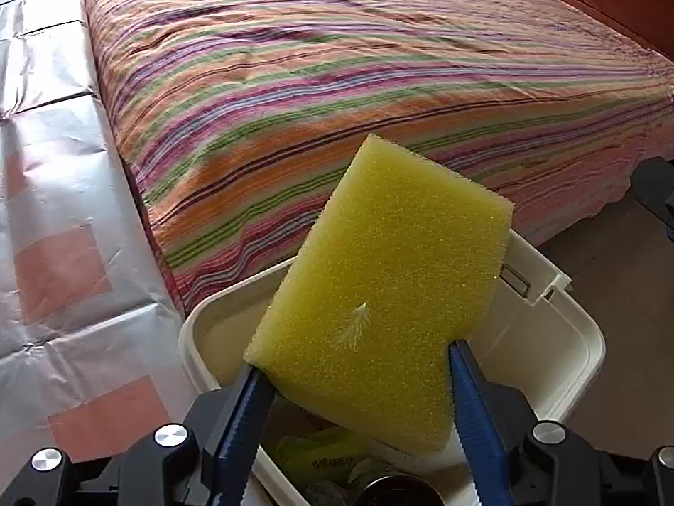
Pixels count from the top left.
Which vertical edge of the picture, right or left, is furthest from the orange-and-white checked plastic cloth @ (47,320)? right
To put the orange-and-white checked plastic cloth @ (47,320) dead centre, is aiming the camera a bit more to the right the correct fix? no
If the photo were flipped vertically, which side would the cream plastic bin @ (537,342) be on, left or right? right
